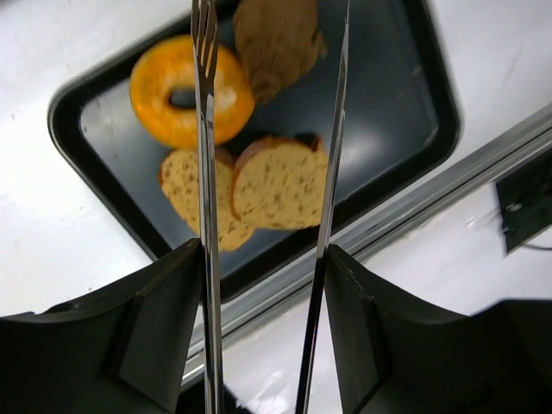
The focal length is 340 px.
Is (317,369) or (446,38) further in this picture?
(317,369)

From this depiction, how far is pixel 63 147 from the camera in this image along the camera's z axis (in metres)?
0.27

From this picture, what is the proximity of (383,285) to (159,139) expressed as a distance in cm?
22.9

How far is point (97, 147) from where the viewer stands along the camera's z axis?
0.29 m

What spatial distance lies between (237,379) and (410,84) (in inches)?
15.42

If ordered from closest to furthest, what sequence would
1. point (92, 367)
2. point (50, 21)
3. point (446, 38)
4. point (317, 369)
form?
1. point (92, 367)
2. point (50, 21)
3. point (446, 38)
4. point (317, 369)

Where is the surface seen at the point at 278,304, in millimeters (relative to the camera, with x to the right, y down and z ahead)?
(2, 111, 399)

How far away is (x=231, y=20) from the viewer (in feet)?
0.93

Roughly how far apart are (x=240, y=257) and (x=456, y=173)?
0.28 m

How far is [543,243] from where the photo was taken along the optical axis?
1.593ft

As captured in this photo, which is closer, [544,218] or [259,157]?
[259,157]

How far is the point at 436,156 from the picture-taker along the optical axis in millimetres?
371

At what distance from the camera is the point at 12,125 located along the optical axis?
0.878ft

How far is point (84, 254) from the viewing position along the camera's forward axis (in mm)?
317

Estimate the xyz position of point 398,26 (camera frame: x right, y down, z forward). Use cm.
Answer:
(11.8, -17.8, 32.5)

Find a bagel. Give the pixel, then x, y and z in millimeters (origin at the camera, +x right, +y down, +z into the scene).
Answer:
(186, 90), at (-76, -101, 286)

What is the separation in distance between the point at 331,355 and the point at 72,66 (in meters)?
0.42

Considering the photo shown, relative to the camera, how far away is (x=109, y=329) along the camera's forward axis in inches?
2.66
